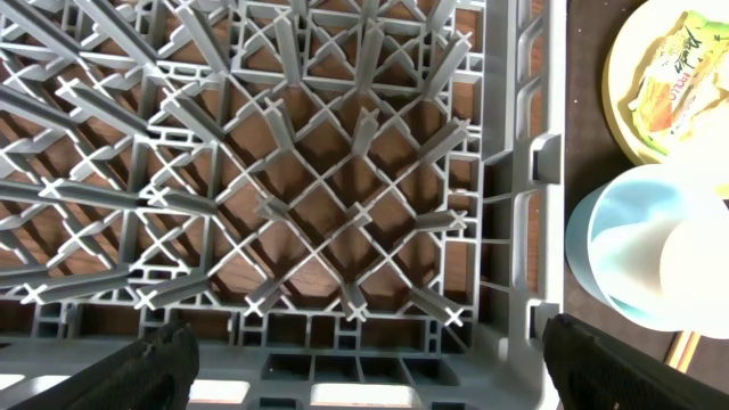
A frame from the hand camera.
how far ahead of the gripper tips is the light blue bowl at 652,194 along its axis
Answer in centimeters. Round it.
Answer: Around 20 centimeters to go.
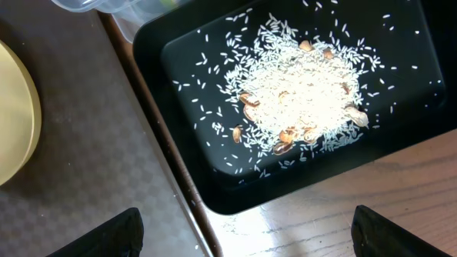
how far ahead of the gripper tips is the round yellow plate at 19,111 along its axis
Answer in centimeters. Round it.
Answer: Around 18 centimeters to go.
